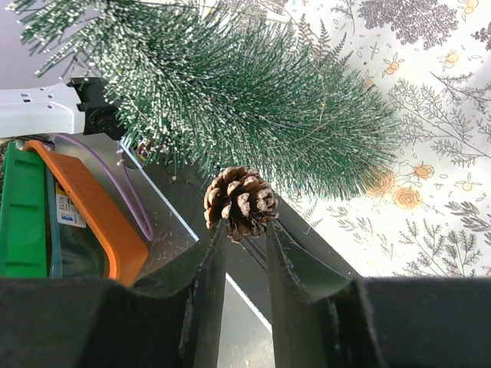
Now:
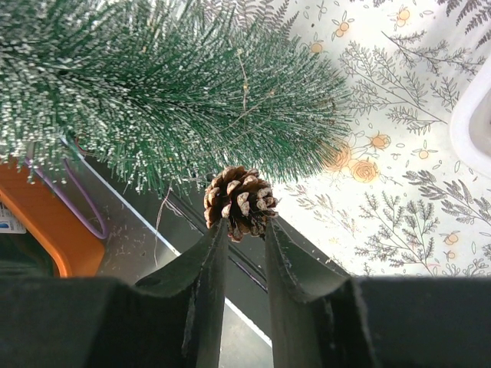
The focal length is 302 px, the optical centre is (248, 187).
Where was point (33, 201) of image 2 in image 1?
[94, 200]
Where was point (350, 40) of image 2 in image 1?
[399, 77]
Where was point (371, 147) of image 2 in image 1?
[414, 176]
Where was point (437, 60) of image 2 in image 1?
[484, 99]
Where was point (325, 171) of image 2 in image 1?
[368, 195]
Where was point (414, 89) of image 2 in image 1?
[460, 124]
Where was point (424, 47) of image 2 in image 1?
[471, 87]
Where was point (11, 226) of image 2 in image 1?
[74, 220]
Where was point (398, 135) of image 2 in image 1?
[442, 166]
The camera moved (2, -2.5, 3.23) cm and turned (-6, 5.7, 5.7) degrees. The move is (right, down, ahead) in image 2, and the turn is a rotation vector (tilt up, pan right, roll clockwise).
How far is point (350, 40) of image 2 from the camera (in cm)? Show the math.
Same point in image 1: (399, 77)
Lens distortion: small
Without the rotation = (399, 77) rotated by (6, -5.7, -5.7) degrees = (356, 32)
Parallax in y = 32 − 40 = -8 px, too small to triangulate
Depth ≈ 34.0 cm
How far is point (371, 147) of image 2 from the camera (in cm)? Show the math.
Same point in image 1: (414, 176)
Lens distortion: small
Without the rotation = (414, 176) rotated by (6, -5.7, -5.7) degrees = (375, 131)
Parallax in y = 131 − 147 = -16 px
Pixels from centre = 131 − 187 = -56 px
Depth = (focal length × move down − pixels from centre × move ahead) ÷ parallax = (302 × (-2.5) − (-56) × 3.23) ÷ (-16) = (-755 − (-180.88)) ÷ (-16) = -574.12 ÷ (-16) = 35.9 cm
